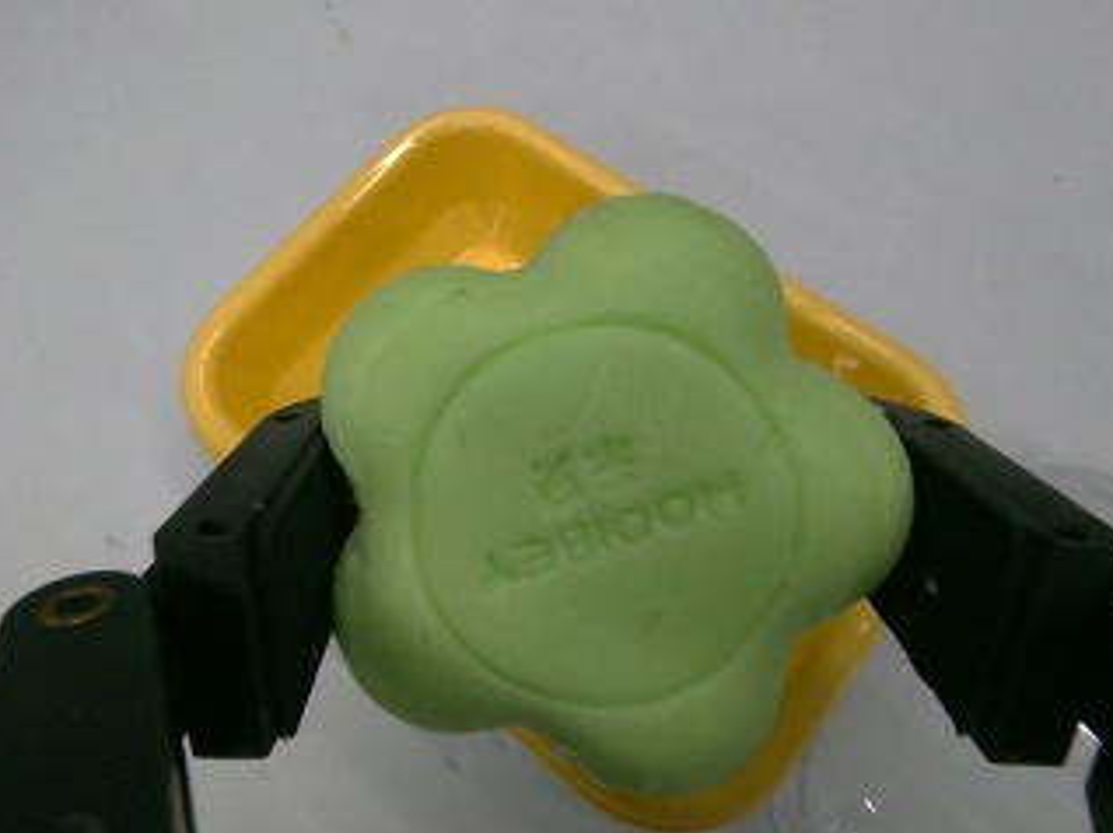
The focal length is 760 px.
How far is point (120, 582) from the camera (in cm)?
6.7
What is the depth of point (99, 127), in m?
0.22
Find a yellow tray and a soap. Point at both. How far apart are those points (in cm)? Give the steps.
Yellow tray: at (477, 183), depth ≈ 17.0 cm
Soap: at (631, 481), depth ≈ 7.2 cm
Gap across the image ≈ 6.2 cm
Depth gap = 17.0 − 7.2 = 9.8 cm
Total distance = √(gap across the image² + depth gap²) = √(6.2² + 9.8²) = 11.6 cm
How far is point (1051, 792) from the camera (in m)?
0.14
